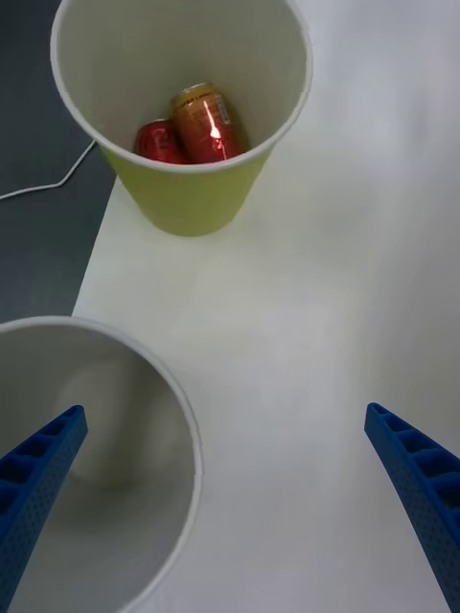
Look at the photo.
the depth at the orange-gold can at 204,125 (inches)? Approximately 16.7 in
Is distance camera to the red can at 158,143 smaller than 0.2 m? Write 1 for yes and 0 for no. 0
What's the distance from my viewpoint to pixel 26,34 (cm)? Approximately 132.5 cm
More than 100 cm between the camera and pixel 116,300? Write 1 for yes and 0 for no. 0
